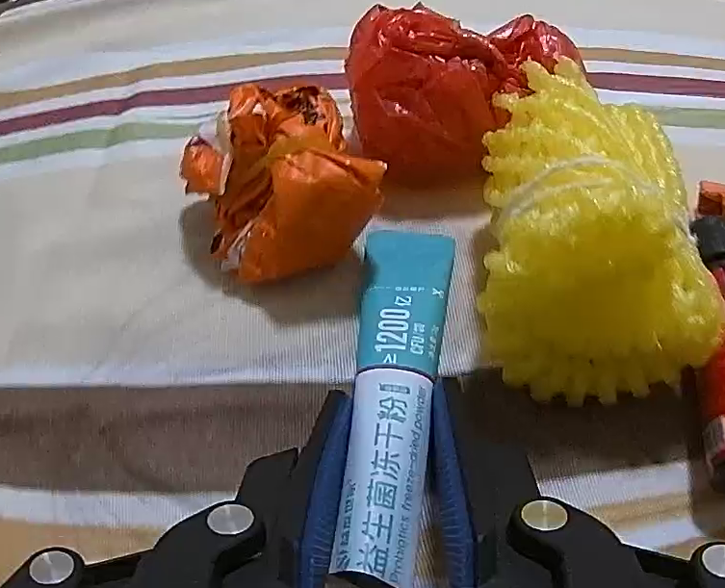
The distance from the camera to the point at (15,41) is 24.9 centimetres.
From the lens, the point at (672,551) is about 10.6 centimetres away.
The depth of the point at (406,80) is 15.1 centimetres.
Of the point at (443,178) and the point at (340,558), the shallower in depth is the point at (340,558).
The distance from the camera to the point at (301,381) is 13.6 centimetres.
